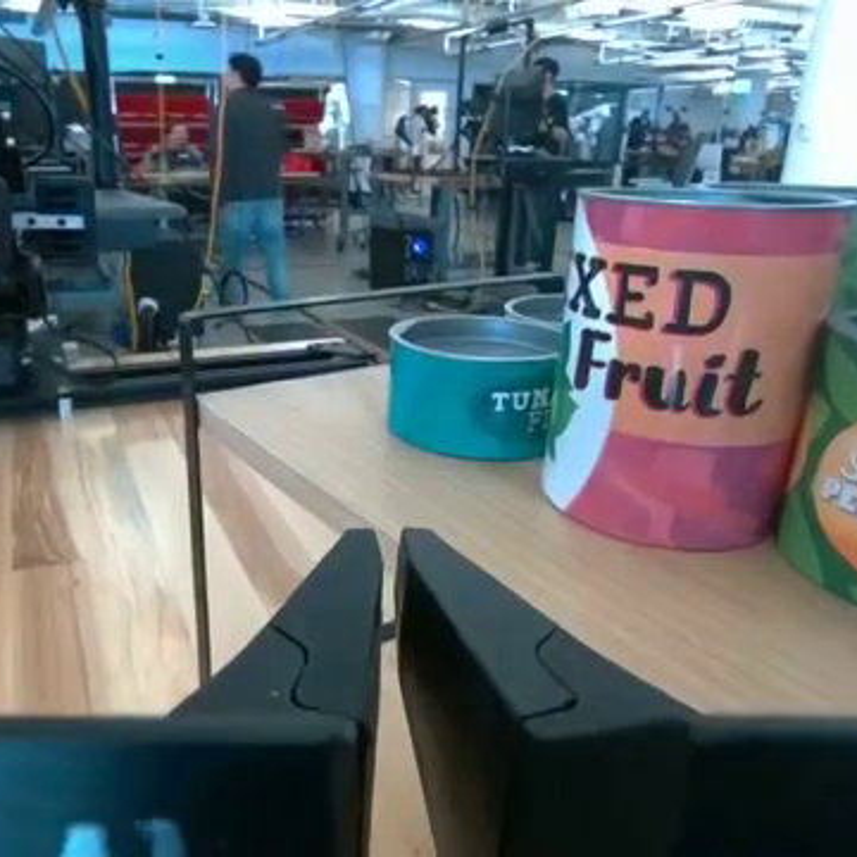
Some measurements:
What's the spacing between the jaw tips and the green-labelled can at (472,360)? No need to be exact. Distance is 5 in.
